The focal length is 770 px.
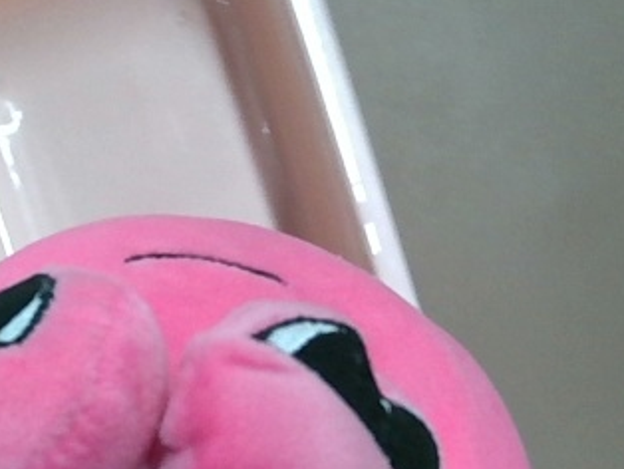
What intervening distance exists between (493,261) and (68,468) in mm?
384

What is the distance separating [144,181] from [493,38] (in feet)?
0.696

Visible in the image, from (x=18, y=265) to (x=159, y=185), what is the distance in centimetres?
29.5

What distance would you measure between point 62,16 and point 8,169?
93mm

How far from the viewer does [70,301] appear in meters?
0.109

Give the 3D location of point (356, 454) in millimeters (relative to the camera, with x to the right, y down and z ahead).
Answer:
(6, 30, 102)

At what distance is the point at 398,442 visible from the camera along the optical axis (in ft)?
0.362

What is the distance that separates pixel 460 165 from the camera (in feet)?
1.483

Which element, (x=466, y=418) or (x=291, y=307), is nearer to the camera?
(x=291, y=307)

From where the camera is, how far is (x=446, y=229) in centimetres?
45.2

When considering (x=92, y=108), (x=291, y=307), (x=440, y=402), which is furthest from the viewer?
(x=92, y=108)

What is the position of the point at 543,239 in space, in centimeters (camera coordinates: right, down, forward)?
(13.0, 0.4, 45.3)

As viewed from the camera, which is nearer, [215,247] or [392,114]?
[215,247]

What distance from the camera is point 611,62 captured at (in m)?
0.456

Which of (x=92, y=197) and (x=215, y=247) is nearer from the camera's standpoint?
(x=215, y=247)

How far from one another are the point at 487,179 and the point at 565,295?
0.261 feet

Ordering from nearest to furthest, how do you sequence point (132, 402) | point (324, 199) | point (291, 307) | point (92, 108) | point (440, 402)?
point (132, 402) → point (291, 307) → point (440, 402) → point (324, 199) → point (92, 108)

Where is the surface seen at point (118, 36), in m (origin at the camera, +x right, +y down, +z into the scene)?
(-0.111, -0.112, 0.444)

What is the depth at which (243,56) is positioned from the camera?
444mm

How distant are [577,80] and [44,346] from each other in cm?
41.0

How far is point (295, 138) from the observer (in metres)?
0.430

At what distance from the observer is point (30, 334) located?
0.338 feet

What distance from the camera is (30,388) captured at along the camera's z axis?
0.096m
